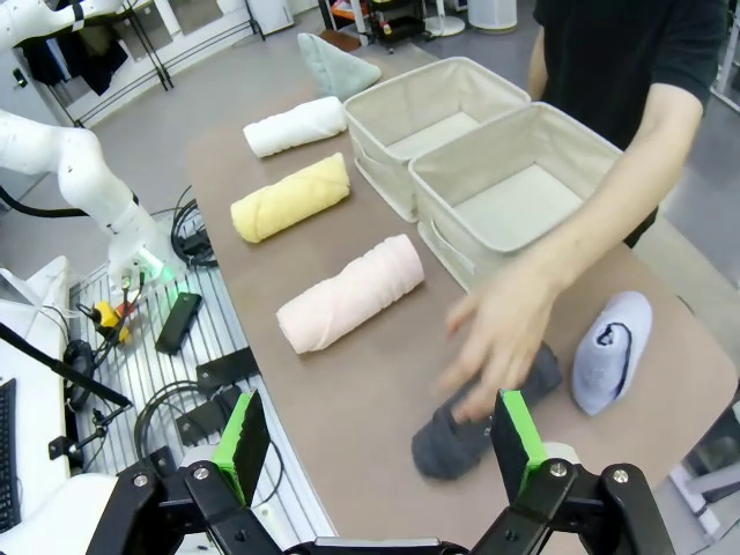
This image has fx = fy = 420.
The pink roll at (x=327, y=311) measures 0.073 meters across.
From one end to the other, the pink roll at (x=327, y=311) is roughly 0.214 meters.
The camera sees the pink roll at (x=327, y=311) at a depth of 0.564 meters.
